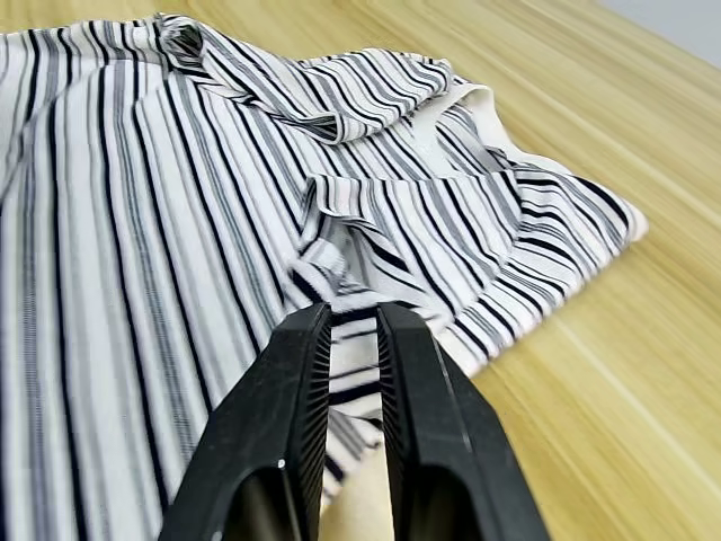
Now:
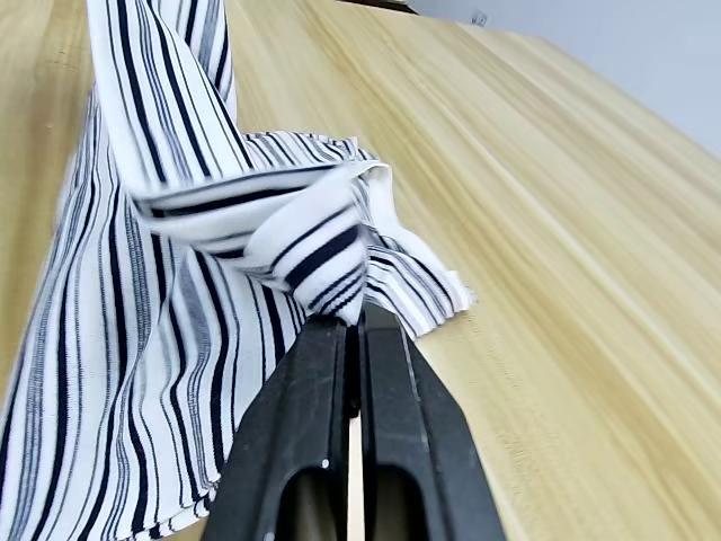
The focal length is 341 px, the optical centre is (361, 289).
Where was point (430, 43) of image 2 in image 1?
out of view
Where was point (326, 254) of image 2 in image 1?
moved
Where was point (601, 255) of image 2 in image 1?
[705, 199]
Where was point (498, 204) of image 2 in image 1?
[579, 150]
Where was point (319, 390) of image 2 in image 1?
on the gripper
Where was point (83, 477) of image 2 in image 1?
out of view
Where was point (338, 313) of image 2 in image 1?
moved
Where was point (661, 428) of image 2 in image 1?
out of view
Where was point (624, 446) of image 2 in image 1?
out of view
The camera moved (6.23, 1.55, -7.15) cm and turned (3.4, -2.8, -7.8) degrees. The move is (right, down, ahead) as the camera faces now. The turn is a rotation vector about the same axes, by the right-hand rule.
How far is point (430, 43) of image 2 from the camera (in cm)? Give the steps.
In image 1: out of view, so can't triangulate
Estimated depth ≈ 59.6 cm
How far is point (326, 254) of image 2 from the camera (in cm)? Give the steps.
In image 1: it moved, so can't triangulate
Estimated depth ≈ 7.3 cm
